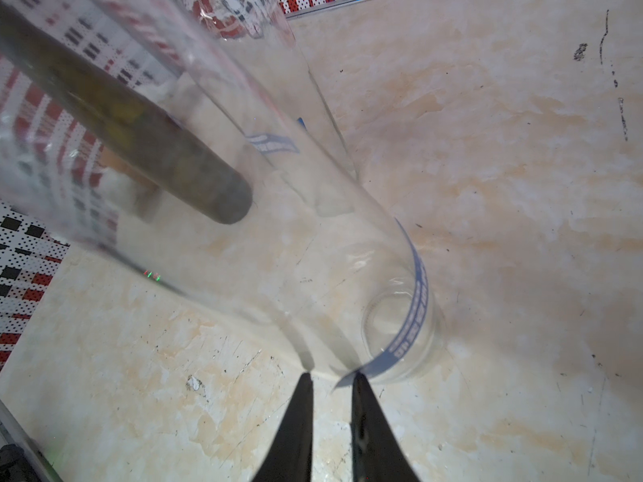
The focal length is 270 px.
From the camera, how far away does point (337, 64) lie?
394 millimetres

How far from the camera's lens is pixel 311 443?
3.43 inches

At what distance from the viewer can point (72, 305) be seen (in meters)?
0.455

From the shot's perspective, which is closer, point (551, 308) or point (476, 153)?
point (551, 308)

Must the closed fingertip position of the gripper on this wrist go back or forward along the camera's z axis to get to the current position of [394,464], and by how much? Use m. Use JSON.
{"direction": "back", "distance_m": 0.034}

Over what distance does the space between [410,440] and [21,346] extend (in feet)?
2.110

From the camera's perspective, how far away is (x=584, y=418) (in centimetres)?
17.9

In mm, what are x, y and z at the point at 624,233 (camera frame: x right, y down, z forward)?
(230, -6, 201)

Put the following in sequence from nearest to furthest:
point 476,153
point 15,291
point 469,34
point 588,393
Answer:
point 588,393
point 476,153
point 469,34
point 15,291

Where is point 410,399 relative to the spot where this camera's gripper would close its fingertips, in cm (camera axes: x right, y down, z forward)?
(7.0, 7.1, 12.5)

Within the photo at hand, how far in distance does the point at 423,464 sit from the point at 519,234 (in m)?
0.188

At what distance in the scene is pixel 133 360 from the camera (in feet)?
1.173

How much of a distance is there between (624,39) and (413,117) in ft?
0.638

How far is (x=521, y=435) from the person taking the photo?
188 mm

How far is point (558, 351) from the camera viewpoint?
0.195 metres

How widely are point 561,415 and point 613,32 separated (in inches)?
12.93

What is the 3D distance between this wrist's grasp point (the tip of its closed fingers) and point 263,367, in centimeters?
20.9

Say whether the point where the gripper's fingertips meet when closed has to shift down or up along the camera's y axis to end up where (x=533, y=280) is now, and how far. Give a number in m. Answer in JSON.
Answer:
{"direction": "up", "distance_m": 0.020}

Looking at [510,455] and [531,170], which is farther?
[531,170]

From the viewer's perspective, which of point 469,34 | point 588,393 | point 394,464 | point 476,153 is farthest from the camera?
point 469,34

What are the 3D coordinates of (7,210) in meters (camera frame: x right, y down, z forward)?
(-0.577, -0.052, 0.505)

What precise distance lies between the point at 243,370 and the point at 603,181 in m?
0.366

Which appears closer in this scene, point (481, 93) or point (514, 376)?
point (514, 376)

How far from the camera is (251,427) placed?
10.45 inches

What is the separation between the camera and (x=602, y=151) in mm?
224

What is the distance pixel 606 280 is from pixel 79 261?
2.336 ft

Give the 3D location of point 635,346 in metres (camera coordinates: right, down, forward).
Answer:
(0.213, 0.067, 0.180)
